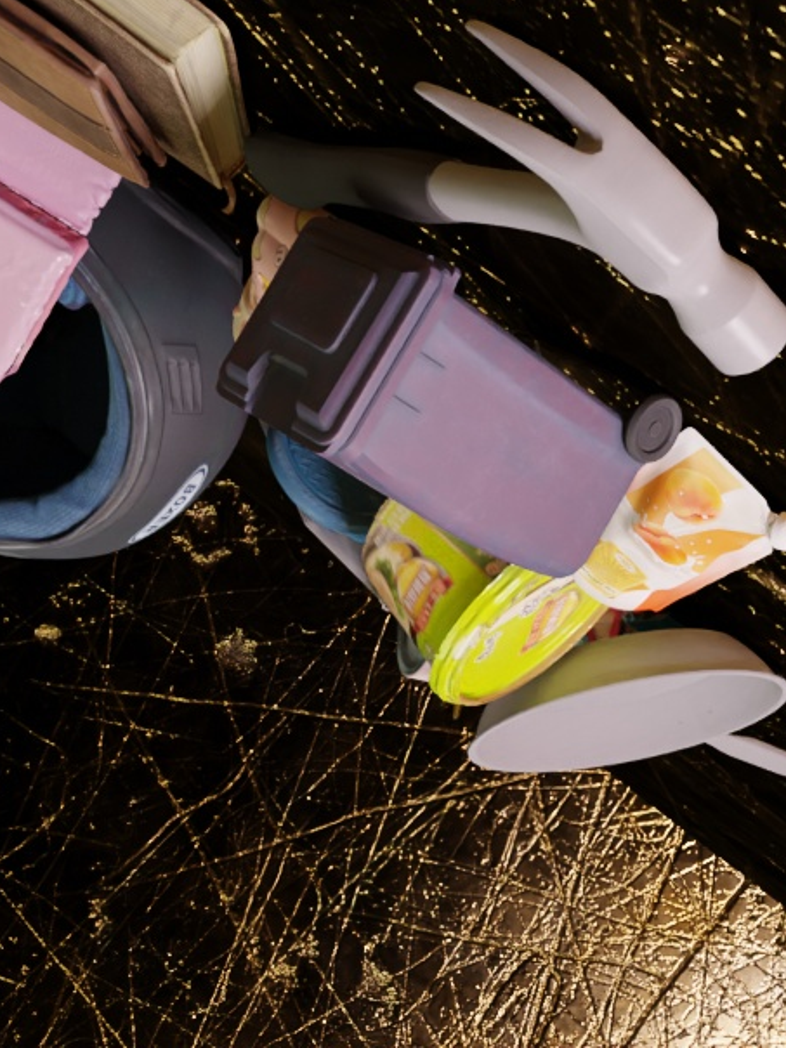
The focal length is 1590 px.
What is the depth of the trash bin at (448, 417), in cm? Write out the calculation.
Opposite edges: (264, 294), (618, 505)
True size ≈ 16.2 cm
Size in the image = √((618 − 264)² + (505 − 294)²) = 412 px
Depth = focal length × true size ÷ size in the image = 1590 × 16.2 ÷ 412 = 62.5 cm
